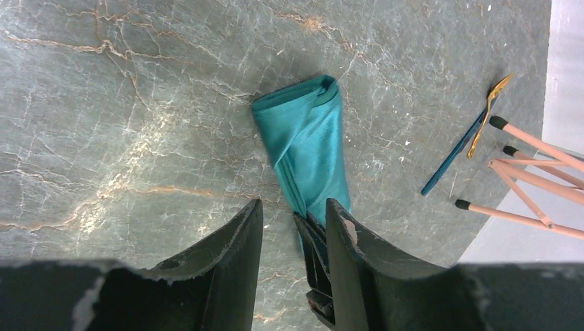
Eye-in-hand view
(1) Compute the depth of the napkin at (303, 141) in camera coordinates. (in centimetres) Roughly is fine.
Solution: 28 centimetres.
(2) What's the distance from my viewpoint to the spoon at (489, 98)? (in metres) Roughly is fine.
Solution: 0.49 metres.
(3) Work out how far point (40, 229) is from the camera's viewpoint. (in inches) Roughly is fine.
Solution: 8 inches.
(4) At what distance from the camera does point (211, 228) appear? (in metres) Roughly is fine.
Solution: 0.28 metres.
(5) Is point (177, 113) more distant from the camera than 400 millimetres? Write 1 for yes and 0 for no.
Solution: 0
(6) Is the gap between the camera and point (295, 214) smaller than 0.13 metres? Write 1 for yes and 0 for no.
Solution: 0
